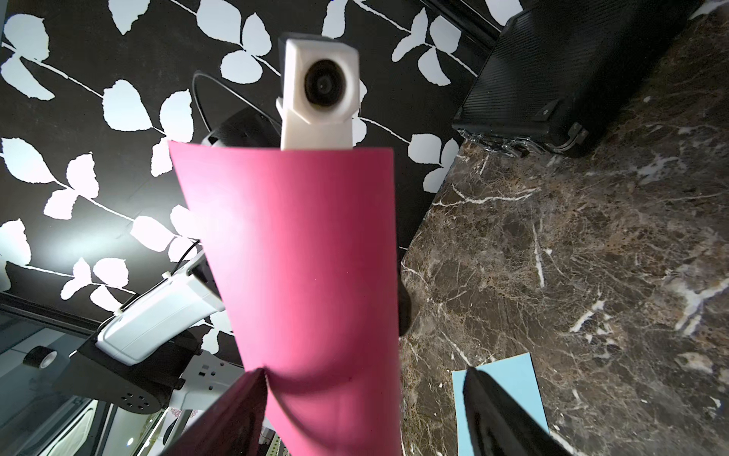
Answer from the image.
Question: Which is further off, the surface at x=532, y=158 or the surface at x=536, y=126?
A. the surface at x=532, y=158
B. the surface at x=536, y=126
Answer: A.

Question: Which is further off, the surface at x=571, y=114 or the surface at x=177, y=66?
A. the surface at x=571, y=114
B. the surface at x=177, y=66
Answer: B.

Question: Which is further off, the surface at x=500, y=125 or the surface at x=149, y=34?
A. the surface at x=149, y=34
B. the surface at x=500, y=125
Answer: A.

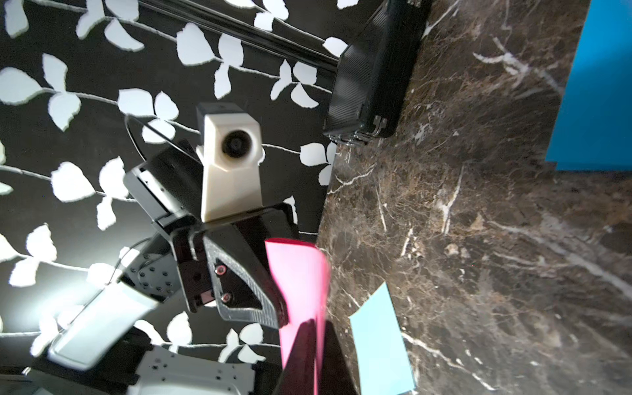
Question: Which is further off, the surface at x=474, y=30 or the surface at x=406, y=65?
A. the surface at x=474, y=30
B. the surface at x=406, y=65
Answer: B.

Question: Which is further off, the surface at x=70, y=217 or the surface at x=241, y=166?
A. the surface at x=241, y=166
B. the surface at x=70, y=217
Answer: B.

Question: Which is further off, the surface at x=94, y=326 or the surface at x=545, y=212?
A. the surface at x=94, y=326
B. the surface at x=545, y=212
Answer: A.

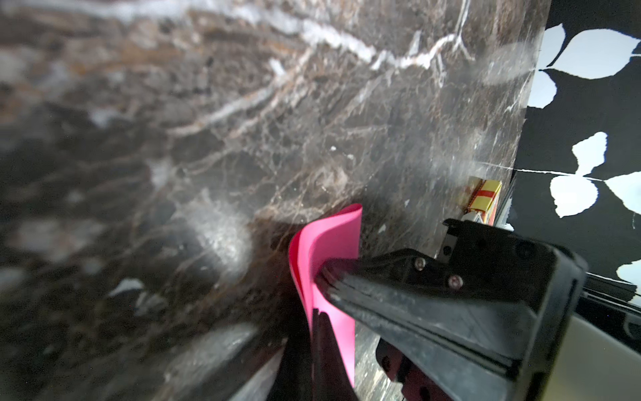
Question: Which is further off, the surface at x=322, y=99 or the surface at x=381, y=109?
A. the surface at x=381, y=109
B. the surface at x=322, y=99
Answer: A.

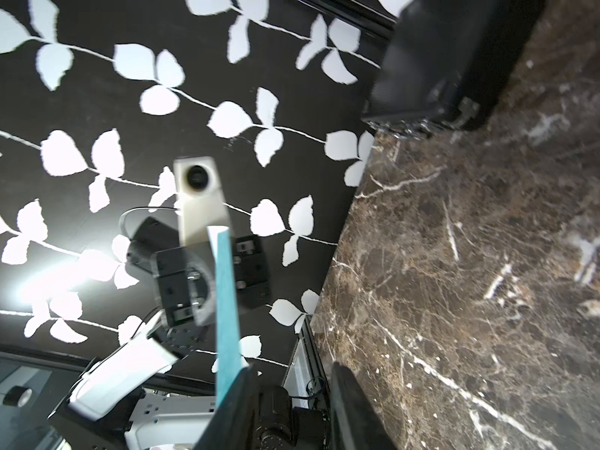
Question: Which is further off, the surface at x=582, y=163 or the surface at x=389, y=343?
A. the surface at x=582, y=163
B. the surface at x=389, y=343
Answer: B.

